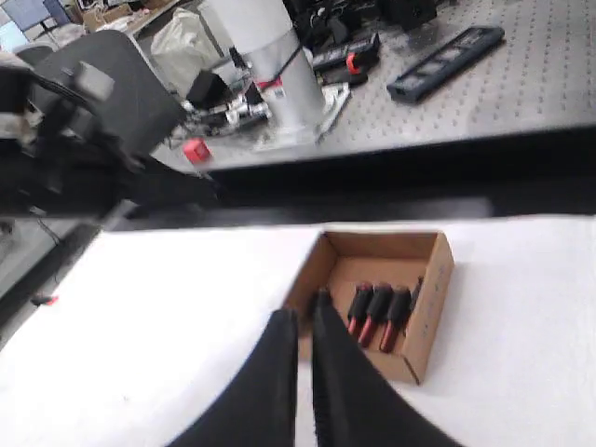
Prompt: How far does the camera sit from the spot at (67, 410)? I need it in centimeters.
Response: Approx. 58 cm

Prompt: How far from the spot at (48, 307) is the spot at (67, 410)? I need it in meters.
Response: Approx. 0.27 m

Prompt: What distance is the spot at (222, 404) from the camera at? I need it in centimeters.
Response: Approx. 8 cm

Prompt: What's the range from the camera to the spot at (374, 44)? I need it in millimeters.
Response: Approx. 874 mm

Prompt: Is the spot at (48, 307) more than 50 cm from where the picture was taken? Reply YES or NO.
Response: YES

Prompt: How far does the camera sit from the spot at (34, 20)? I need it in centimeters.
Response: Approx. 390 cm

